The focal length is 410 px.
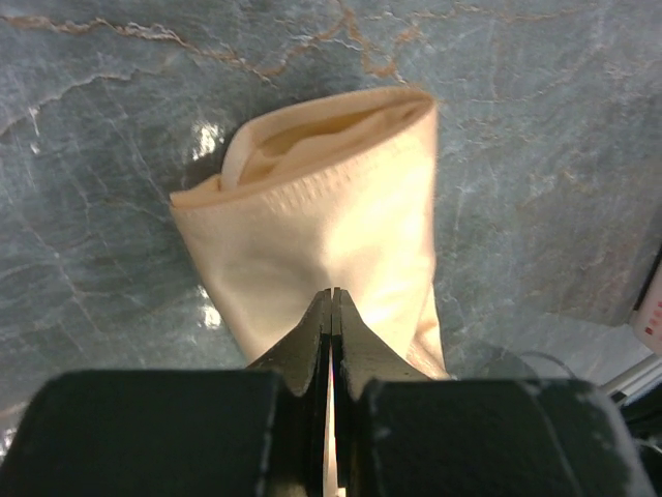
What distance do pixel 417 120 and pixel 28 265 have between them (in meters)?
0.122

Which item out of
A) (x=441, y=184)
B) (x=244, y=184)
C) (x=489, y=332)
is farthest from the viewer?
(x=489, y=332)

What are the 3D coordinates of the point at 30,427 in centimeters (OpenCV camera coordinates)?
(-2.5, 1.4, 3.2)

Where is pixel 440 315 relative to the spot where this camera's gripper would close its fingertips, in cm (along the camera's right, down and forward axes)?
(6.2, 1.9, 8.8)

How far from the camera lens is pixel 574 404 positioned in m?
0.033

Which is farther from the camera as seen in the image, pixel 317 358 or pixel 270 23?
pixel 270 23

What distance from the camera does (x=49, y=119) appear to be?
0.107 m

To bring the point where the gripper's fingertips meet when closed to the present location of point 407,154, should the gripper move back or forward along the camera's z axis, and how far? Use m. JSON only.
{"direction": "back", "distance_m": 0.022}

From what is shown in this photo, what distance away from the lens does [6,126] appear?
4.05 inches

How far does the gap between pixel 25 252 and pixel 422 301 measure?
14.2cm

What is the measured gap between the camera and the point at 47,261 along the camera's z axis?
0.389ft

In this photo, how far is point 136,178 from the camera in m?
0.124

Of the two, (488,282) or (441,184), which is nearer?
(441,184)

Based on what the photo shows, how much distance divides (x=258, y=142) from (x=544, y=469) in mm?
126

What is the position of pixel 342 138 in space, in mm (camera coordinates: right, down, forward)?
(2, -35, 128)

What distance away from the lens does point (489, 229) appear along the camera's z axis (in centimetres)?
23.4

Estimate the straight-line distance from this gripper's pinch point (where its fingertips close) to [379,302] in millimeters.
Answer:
21

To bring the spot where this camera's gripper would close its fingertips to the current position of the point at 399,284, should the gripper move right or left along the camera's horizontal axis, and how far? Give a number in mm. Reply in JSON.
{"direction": "right", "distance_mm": 26}

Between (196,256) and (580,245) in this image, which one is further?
(580,245)

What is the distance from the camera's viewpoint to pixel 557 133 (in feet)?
0.774

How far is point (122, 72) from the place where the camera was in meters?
0.112

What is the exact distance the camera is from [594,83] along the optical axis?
0.239 meters

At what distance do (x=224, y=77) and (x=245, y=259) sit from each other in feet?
0.190

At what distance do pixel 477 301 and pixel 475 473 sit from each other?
0.239 meters

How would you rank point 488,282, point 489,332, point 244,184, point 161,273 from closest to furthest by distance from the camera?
point 244,184, point 161,273, point 488,282, point 489,332

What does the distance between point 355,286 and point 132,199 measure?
0.263 ft

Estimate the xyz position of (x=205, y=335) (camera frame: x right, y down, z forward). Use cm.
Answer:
(-5.1, 3.3, 15.7)
